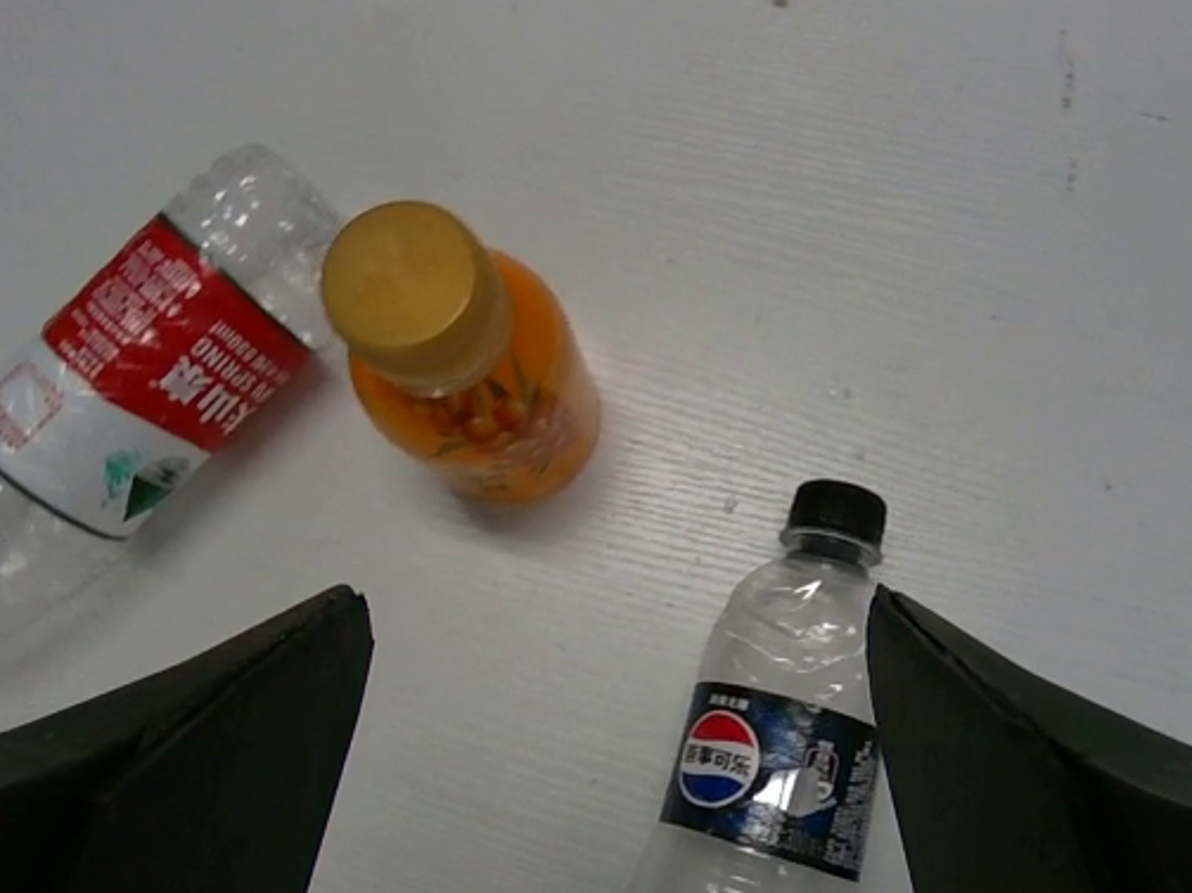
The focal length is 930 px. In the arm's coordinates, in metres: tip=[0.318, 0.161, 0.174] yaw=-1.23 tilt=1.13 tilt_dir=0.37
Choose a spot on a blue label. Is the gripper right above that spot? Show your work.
Blue label: pixel (773, 778)
Spot straight below the gripper: (671, 676)
Offset right in the picture ≈ 0.030 m
Offset up in the picture ≈ -0.030 m
Picture right, in the arm's axes = (cos(yaw), sin(yaw)) = (cos(-1.23), sin(-1.23)) = (0.334, -0.942)
Picture up, in the arm's axes = (-sin(yaw), cos(yaw)) = (0.942, 0.334)
Move = offset right × picture right + offset up × picture up = 0.030 × (0.334, -0.942) + (-0.030) × (0.942, 0.334) = (-0.018, -0.038) m
New position = tip + move = (0.318, 0.161) + (-0.018, -0.038) = (0.300, 0.123) m
Distance to move = √((-0.018)² + (-0.038)²) = 0.042 m
Lined up (within 0.02 m)? 0.042 ≥ 0.02, so no
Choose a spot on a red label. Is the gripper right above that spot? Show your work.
Red label: pixel (162, 330)
Spot straight below the gripper: (671, 676)
Offset right in the picture ≈ -0.152 m
Offset up in the picture ≈ 0.099 m
Picture right, in the arm's axes = (cos(yaw), sin(yaw)) = (cos(-1.23), sin(-1.23)) = (0.334, -0.942)
Picture up, in the arm's axes = (-sin(yaw), cos(yaw)) = (0.942, 0.334)
Move = offset right × picture right + offset up × picture up = -0.152 × (0.334, -0.942) + 0.099 × (0.942, 0.334) = (0.042, 0.176) m
New position = tip + move = (0.318, 0.161) + (0.042, 0.176) = (0.360, 0.337) m
Distance to move = √(0.042² + 0.176²) = 0.181 m
Lined up (within 0.02 m)? 0.181 ≥ 0.02, so no
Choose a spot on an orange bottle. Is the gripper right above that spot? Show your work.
Orange bottle: pixel (468, 370)
Spot straight below the gripper: (671, 676)
Offset right in the picture ≈ -0.044 m
Offset up in the picture ≈ 0.068 m
Picture right, in the arm's axes = (cos(yaw), sin(yaw)) = (cos(-1.23), sin(-1.23)) = (0.334, -0.942)
Picture up, in the arm's axes = (-sin(yaw), cos(yaw)) = (0.942, 0.334)
Move = offset right × picture right + offset up × picture up = -0.044 × (0.334, -0.942) + 0.068 × (0.942, 0.334) = (0.049, 0.064) m
New position = tip + move = (0.318, 0.161) + (0.049, 0.064) = (0.367, 0.225) m
Distance to move = √(0.049² + 0.064²) = 0.081 m
Lined up (within 0.02 m)? 0.081 ≥ 0.02, so no
